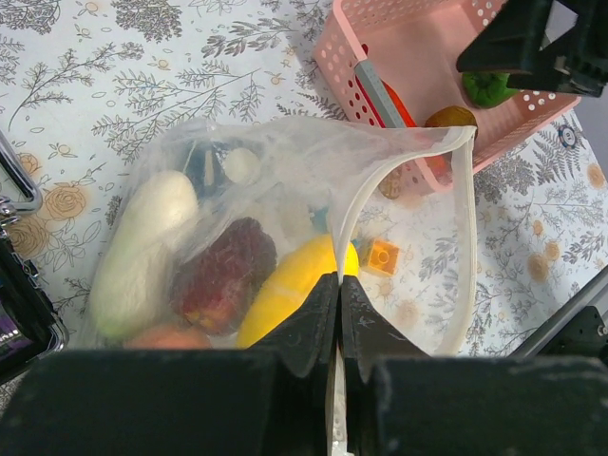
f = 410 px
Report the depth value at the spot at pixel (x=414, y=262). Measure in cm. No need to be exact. 44 cm
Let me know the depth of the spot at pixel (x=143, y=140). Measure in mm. 373 mm
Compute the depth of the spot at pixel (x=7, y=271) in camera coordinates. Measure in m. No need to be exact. 0.29 m
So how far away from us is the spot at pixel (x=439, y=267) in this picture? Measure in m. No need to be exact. 0.45 m
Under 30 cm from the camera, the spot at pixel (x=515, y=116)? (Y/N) N
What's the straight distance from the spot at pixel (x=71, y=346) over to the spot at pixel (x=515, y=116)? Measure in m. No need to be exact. 0.57 m
